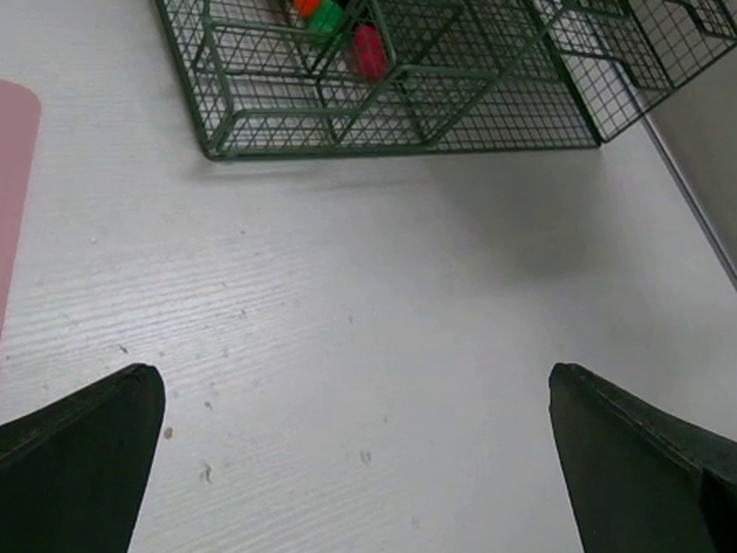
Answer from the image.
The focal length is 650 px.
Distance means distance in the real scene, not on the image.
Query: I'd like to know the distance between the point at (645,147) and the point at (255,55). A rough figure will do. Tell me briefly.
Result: Close to 17 in.
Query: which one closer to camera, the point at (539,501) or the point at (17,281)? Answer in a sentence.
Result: The point at (17,281) sits closer.
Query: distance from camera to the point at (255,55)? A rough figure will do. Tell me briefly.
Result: About 18 in from the camera.
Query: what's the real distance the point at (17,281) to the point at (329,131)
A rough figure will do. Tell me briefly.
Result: approx 9 in
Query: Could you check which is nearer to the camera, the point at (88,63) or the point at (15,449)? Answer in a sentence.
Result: The point at (15,449) is nearer the lens.
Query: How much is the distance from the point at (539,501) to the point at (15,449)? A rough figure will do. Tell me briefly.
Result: About 15 in apart.
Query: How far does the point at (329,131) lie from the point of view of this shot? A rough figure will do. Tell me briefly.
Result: Close to 18 in.
